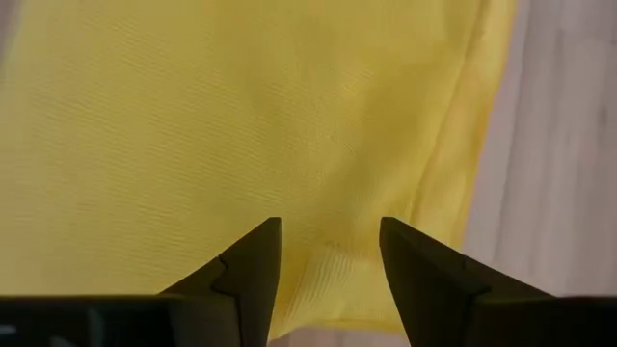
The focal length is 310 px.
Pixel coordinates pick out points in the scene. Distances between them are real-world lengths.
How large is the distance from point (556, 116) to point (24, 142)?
269 millimetres

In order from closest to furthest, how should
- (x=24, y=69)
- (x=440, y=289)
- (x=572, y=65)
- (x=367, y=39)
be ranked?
(x=440, y=289) < (x=24, y=69) < (x=367, y=39) < (x=572, y=65)

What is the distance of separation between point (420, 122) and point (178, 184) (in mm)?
123

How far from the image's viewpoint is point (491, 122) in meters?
0.173

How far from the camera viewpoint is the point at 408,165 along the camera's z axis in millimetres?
163

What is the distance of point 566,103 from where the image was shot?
0.185m

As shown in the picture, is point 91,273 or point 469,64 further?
point 469,64

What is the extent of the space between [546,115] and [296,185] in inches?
6.09

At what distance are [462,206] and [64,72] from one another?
19.9cm

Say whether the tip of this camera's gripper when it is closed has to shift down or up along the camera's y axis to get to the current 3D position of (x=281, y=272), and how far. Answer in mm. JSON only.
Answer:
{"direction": "down", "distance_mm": 28}

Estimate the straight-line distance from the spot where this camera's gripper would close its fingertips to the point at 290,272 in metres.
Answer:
0.053

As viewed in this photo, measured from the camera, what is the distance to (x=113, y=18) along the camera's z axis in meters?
0.127

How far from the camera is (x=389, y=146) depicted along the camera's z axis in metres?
0.160

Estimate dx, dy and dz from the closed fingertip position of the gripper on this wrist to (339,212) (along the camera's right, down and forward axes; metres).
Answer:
(0.006, 0.000, 0.047)

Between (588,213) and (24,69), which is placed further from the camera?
(588,213)

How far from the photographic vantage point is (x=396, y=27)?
157mm

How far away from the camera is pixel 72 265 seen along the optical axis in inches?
5.11

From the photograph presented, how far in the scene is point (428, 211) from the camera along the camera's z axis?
0.168 m

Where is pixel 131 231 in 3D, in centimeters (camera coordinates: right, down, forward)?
(-7.6, 2.5, 13.4)

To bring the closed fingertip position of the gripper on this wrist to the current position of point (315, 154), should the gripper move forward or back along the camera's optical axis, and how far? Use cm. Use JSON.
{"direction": "forward", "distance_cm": 4.2}

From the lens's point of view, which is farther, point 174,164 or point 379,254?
point 379,254

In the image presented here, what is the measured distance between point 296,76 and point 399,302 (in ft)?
0.343

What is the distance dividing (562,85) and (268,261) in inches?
8.02

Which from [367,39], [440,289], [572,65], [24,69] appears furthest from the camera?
[572,65]

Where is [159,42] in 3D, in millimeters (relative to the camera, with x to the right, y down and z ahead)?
(-62, -56, 132)

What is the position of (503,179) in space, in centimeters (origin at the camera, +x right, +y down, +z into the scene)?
(11.3, 0.3, 17.8)

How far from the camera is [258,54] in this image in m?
0.142
